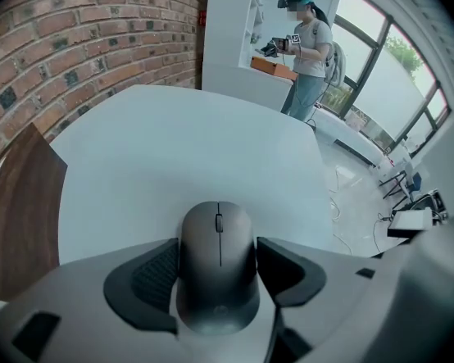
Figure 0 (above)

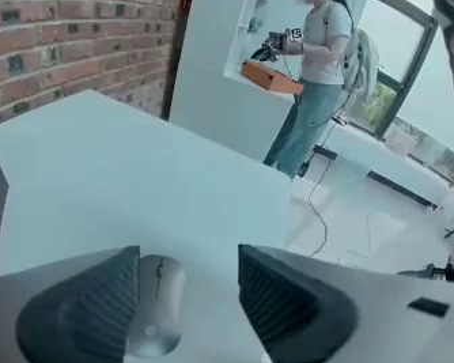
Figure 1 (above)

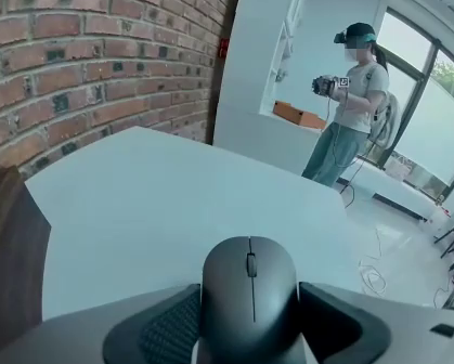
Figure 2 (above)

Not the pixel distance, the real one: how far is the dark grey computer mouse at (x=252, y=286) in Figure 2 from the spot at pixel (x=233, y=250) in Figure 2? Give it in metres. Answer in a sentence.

I get 0.024 metres.

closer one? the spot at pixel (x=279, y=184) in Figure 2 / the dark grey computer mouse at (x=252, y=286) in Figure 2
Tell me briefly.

Closer: the dark grey computer mouse at (x=252, y=286) in Figure 2

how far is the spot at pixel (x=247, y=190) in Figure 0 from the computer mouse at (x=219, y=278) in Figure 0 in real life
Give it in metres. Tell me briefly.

Close to 0.095 metres.

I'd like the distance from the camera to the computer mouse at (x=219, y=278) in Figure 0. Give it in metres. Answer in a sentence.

I'd say 0.068 metres.

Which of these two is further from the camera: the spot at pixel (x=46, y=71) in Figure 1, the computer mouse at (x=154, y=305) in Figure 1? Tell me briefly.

The spot at pixel (x=46, y=71) in Figure 1, I'd say.

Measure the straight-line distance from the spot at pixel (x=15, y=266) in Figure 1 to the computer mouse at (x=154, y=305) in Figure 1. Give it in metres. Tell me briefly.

approx 0.171 metres

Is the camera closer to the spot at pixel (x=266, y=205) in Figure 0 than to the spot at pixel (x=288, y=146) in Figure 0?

yes

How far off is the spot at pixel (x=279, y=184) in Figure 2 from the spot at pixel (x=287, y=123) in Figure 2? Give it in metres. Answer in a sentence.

I'd say 0.658 metres.

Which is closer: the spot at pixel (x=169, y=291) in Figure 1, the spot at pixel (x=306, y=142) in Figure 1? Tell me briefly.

The spot at pixel (x=169, y=291) in Figure 1, it seems.

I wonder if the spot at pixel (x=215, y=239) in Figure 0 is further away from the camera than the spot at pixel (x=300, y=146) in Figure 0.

no

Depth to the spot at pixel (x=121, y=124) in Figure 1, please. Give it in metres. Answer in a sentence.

The camera is 0.403 metres from the spot at pixel (x=121, y=124) in Figure 1.

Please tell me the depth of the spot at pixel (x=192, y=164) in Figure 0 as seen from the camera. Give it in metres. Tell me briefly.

Around 0.150 metres.

